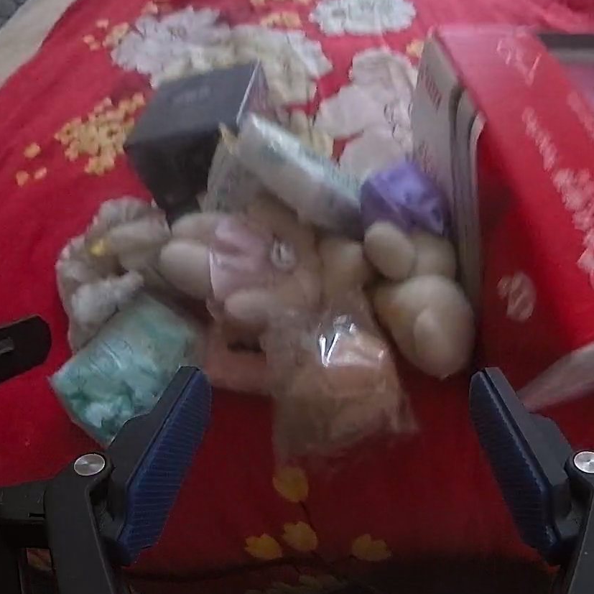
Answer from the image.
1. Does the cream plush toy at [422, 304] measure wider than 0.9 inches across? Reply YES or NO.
YES.
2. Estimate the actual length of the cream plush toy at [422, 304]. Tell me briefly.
At its longest, the cream plush toy at [422, 304] measures roughly 2.6 inches.
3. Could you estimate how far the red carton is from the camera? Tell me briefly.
From where the picture was taken, the red carton is about 5.0 inches away.
